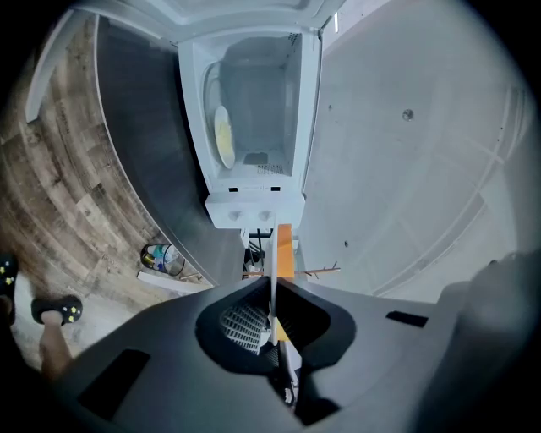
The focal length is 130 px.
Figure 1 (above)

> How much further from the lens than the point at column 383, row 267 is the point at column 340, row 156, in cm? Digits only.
126
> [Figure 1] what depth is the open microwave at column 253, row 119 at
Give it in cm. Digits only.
38
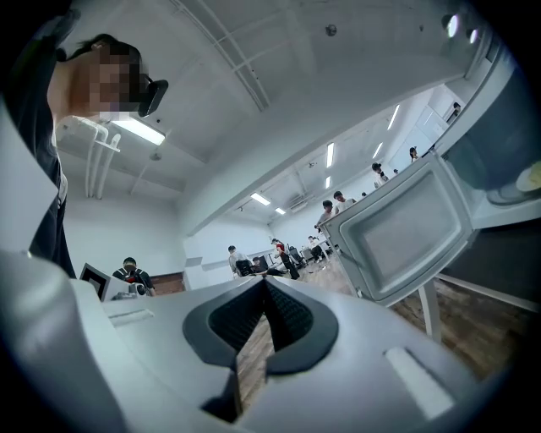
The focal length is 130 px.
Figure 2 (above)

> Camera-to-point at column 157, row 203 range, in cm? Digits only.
237
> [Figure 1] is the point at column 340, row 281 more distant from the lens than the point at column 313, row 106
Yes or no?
yes
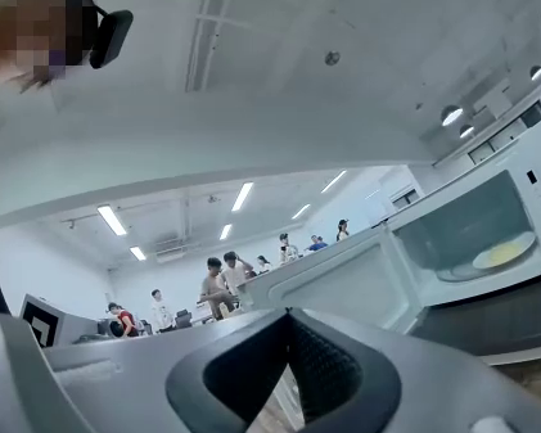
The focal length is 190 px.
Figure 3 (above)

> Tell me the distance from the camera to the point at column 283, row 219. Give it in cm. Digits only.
585
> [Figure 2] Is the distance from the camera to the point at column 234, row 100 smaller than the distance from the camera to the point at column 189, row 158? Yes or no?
yes
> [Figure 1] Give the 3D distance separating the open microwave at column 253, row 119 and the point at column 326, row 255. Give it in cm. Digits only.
515
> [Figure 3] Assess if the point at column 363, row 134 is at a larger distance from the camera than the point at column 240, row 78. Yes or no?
yes
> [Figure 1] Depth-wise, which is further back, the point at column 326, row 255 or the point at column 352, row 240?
point at column 326, row 255
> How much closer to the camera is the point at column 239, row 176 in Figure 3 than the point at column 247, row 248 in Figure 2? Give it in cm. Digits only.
198
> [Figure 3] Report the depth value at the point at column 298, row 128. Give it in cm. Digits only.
260
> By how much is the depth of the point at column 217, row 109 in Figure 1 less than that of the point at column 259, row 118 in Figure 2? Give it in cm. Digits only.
187
